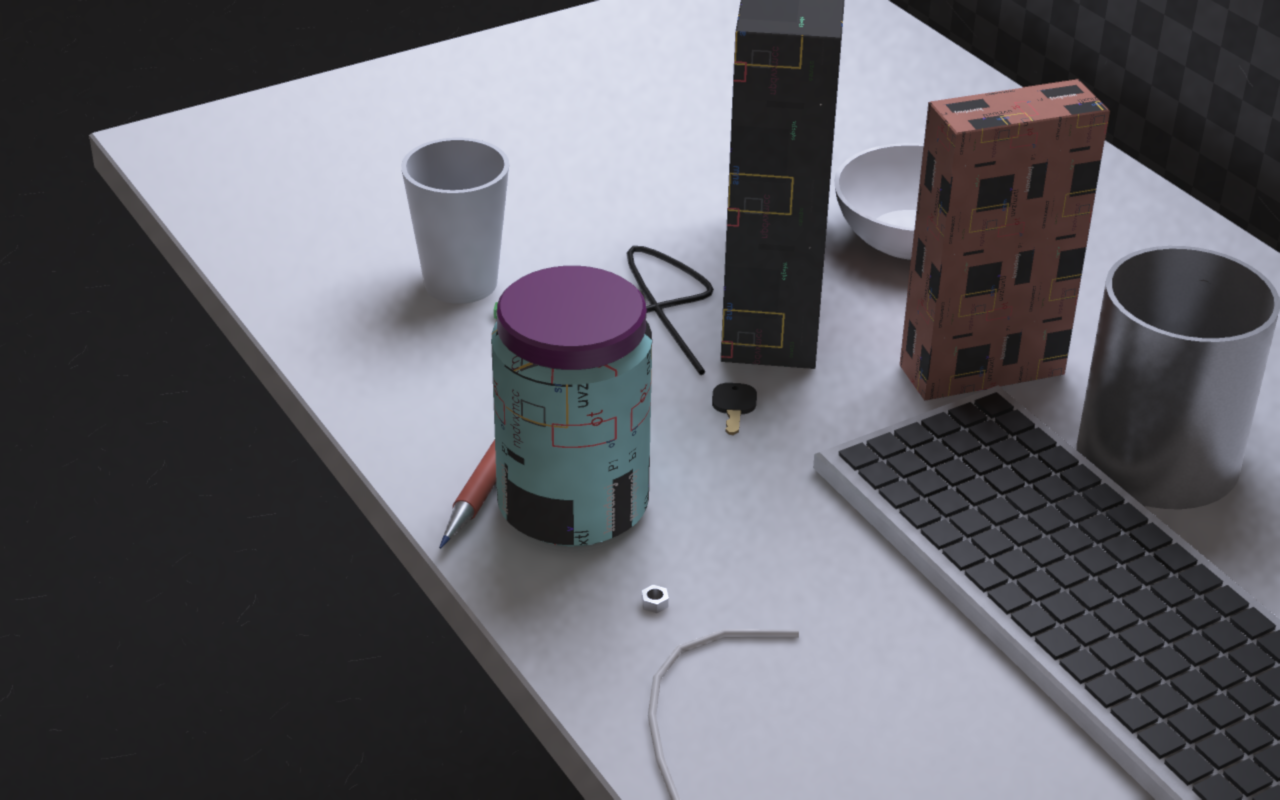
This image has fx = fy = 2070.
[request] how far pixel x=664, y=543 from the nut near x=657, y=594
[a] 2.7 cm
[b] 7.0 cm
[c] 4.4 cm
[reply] [c]
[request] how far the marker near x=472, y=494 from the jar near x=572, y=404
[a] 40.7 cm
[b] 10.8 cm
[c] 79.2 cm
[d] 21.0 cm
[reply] [b]
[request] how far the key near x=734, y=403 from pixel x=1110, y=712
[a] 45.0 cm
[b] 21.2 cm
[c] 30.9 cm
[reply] [c]
